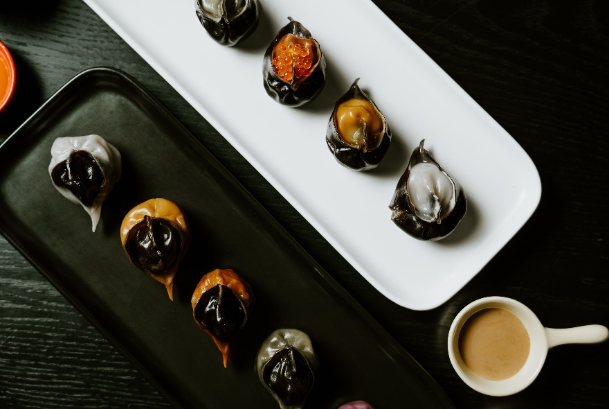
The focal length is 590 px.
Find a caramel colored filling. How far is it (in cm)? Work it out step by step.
Position in the image: (359, 124)
Endpoints: (344, 102), (375, 148)
Apparent size = sqrt((375 - 344)^2 + (148 - 102)^2) = 55 px
Real size ≈ 3.6 cm
Depth = focal length * real size / apparent size = 590 * 3.6 / 55 = 38.6 cm
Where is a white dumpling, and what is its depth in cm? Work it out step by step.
Position in the image: (85, 171)
Endpoints: (73, 136), (95, 230)
Apparent size = sqrt((95 - 73)^2 + (230 - 136)^2) = 97 px
Real size ≈ 6.4 cm
Depth = focal length * real size / apparent size = 590 * 6.4 / 97 = 38.9 cm
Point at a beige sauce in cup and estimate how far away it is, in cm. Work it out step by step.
Position in the image: (494, 344)
Endpoints: (476, 312), (512, 375)
Apparent size = sqrt((512 - 476)^2 + (375 - 312)^2) = 73 px
Real size ≈ 4.9 cm
Depth = focal length * real size / apparent size = 590 * 4.9 / 73 = 39.6 cm
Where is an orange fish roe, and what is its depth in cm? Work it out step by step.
Position in the image: (293, 57)
Endpoints: (284, 80), (301, 38)
Apparent size = sqrt((301 - 284)^2 + (80 - 38)^2) = 45 px
Real size ≈ 3.0 cm
Depth = focal length * real size / apparent size = 590 * 3.0 / 45 = 39.3 cm
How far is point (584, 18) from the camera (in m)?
0.414
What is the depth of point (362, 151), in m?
0.381
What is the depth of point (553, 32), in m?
0.414
